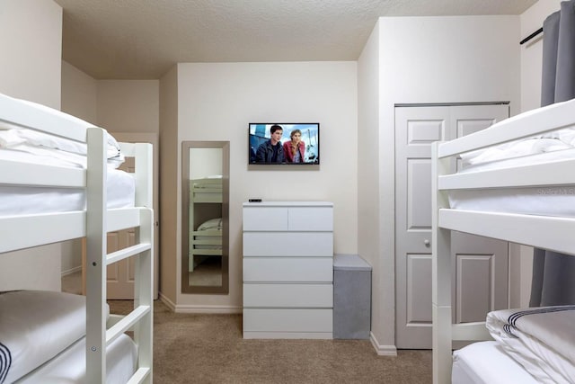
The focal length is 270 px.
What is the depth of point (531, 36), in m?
1.945
